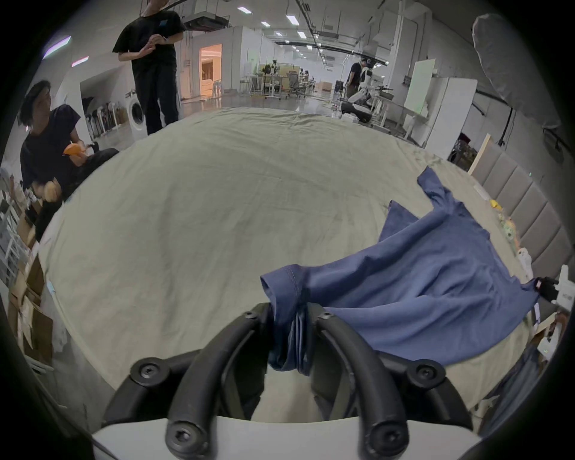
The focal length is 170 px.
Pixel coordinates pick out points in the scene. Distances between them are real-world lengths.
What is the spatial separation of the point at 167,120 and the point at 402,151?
2571mm

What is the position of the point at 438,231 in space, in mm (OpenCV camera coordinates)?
(239, 2, 202)

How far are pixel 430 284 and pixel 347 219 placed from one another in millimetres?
157

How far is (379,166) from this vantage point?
41.1 cm

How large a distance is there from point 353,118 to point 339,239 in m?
3.133

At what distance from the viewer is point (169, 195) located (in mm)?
254

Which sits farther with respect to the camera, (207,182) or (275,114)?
(275,114)

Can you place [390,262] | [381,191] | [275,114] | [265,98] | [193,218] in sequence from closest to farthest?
1. [390,262]
2. [193,218]
3. [381,191]
4. [275,114]
5. [265,98]

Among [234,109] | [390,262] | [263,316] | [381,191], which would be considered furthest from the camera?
[234,109]

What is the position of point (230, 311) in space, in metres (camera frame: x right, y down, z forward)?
(-0.058, 0.081, 0.152)

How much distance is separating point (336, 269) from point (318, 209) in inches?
4.71

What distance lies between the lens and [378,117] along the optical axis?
3235mm

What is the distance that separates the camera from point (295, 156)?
378 millimetres

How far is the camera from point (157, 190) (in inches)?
10.33

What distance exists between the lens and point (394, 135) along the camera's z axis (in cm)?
283.6

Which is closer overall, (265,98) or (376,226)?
(376,226)

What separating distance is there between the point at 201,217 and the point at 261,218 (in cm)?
8.9

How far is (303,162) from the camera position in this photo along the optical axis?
0.363 m

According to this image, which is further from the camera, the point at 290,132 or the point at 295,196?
the point at 290,132

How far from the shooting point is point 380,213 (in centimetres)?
27.4

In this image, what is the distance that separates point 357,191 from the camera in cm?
30.8

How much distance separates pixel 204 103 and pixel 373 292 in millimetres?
5818

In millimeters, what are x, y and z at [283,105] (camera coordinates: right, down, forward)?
(-100, -3011, 3413)
